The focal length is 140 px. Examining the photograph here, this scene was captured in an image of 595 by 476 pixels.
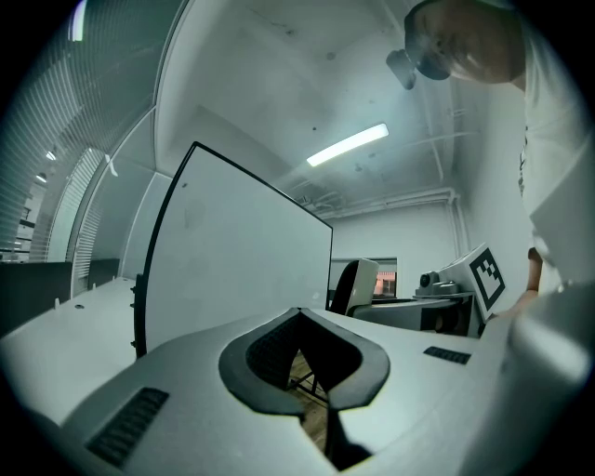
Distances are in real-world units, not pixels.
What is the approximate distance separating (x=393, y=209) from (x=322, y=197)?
165.8 centimetres

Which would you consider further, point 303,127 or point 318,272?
point 303,127

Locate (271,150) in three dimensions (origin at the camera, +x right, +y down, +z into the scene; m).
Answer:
(-0.557, -1.827, 2.585)

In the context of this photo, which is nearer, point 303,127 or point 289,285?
point 289,285

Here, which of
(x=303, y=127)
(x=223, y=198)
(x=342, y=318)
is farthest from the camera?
(x=303, y=127)

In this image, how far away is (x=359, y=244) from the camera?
304.6 cm

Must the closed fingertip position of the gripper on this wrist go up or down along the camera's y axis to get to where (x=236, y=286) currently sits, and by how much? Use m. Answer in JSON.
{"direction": "down", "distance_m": 0.161}

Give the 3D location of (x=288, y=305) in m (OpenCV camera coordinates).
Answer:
(-0.057, 0.408, 0.808)

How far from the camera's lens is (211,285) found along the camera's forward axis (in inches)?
19.58

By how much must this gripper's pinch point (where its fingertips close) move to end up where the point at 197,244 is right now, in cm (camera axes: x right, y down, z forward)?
(-39.4, -3.3, 36.3)

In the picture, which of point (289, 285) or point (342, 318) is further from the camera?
point (289, 285)

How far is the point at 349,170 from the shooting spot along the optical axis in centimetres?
247.8

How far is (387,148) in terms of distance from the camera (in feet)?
6.21

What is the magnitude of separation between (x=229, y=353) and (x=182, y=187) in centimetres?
61.5

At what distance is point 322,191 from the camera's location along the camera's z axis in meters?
3.17

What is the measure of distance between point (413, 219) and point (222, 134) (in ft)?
13.18

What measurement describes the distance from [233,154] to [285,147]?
1011 mm

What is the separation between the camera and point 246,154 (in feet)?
7.83

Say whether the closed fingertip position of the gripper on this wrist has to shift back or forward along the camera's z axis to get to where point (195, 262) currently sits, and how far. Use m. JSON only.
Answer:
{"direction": "forward", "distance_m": 0.352}

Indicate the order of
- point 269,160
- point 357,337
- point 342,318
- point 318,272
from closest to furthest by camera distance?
point 357,337
point 342,318
point 318,272
point 269,160

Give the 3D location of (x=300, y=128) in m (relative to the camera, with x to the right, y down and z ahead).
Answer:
(0.047, -1.958, 2.123)

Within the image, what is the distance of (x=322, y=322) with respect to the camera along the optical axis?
8.4 centimetres

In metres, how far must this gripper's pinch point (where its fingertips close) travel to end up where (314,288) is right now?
0.97

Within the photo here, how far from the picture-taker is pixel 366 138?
1.41 meters

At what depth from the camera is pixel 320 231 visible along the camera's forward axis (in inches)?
44.40

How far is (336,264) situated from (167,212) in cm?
327.1

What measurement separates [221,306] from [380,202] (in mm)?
3238
